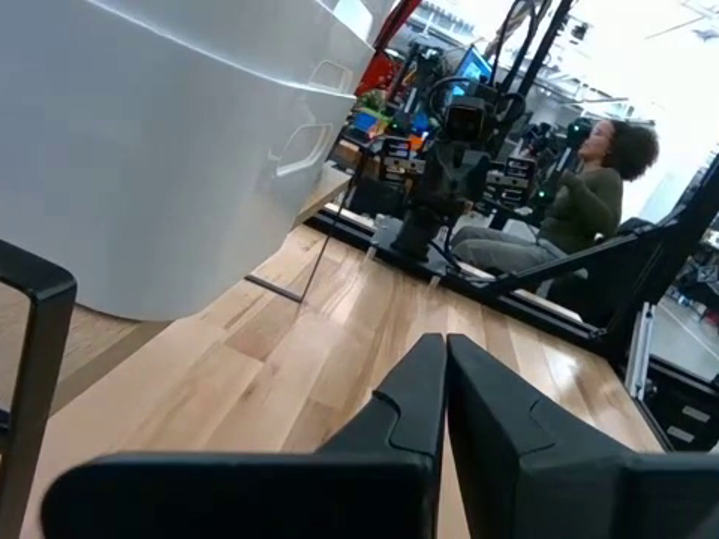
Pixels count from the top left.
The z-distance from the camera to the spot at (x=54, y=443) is 0.281 m.
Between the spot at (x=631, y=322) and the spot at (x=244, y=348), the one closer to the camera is the spot at (x=244, y=348).
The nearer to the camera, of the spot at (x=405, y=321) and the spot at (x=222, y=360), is the spot at (x=222, y=360).
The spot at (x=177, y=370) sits 0.369 m from the camera.
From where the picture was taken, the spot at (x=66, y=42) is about 0.144 m away.
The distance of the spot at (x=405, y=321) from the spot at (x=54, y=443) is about 0.383 m.
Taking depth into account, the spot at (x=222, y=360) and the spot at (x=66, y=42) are 0.289 m apart.
